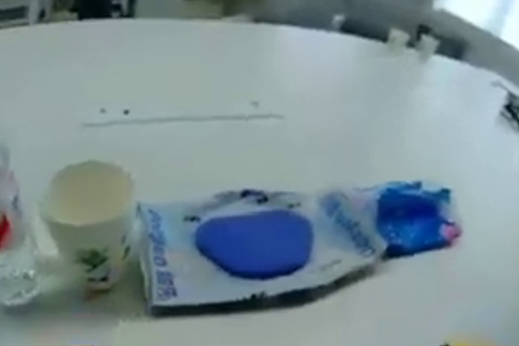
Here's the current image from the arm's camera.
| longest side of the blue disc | 0.103 m |
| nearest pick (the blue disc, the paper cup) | the paper cup |
